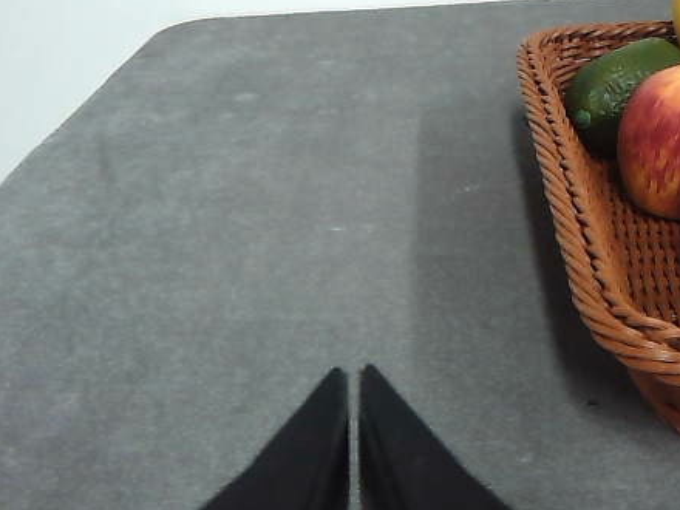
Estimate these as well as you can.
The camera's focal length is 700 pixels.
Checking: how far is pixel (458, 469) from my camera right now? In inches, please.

About 3.5 inches.

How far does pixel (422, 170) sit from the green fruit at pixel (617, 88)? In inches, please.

The distance is about 4.6 inches.

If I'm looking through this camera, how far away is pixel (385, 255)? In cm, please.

35.4 centimetres from the camera.

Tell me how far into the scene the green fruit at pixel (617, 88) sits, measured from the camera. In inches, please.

It's about 14.2 inches away.

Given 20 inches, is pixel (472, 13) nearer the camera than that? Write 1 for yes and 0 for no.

0

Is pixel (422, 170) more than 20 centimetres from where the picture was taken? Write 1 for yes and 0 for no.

1

